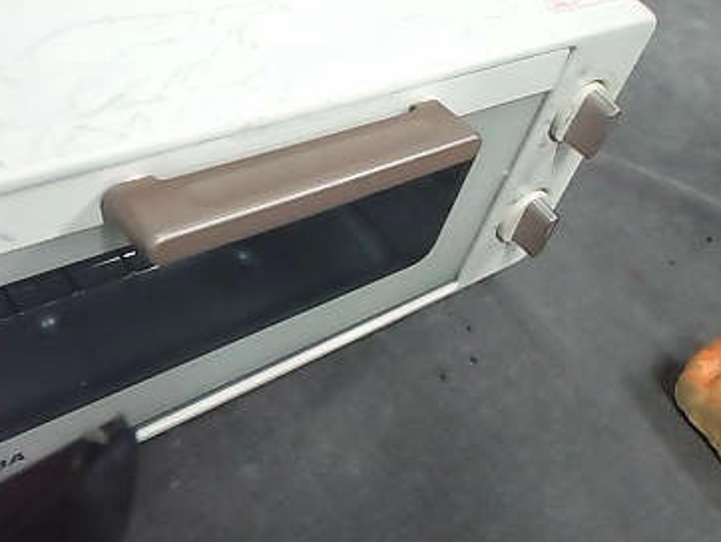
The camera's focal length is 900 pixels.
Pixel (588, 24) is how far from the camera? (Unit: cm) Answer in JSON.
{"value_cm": 39.0}
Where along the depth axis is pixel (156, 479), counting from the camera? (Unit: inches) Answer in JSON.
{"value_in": 16.8}
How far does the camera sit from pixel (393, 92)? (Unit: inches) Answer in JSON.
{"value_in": 12.9}
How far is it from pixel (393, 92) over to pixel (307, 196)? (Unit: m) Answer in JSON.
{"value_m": 0.062}
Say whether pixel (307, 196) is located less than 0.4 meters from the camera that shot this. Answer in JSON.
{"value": true}
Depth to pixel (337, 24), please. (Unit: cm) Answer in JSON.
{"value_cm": 33.9}
